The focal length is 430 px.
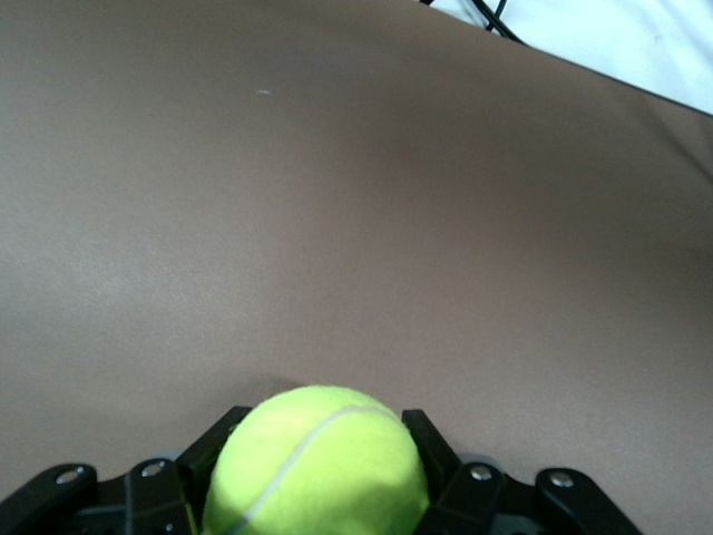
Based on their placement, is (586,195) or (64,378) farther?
(586,195)

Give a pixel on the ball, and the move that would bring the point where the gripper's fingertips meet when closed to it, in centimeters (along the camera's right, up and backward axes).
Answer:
(318, 461), offset (0.1, 1.2, 5.7)

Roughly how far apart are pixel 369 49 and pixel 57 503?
22.0 cm

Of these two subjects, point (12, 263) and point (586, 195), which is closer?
point (12, 263)

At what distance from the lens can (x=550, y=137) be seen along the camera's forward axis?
0.217 m

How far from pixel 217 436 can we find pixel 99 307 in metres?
0.082

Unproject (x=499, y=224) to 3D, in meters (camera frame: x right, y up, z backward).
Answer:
(0.065, 0.021, -0.199)

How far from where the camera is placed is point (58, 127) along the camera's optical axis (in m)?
0.192

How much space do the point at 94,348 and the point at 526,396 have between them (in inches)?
6.87

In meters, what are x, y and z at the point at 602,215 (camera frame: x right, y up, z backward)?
(0.117, 0.026, -0.206)

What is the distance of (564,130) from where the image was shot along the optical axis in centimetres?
21.8

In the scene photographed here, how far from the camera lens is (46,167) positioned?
18.6 cm

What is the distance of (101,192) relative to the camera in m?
0.185

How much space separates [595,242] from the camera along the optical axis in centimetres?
20.2

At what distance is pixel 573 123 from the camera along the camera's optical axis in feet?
0.723

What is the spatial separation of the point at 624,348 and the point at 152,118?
23.7 cm

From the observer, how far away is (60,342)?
16.7cm

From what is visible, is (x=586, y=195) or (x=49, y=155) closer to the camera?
(x=49, y=155)
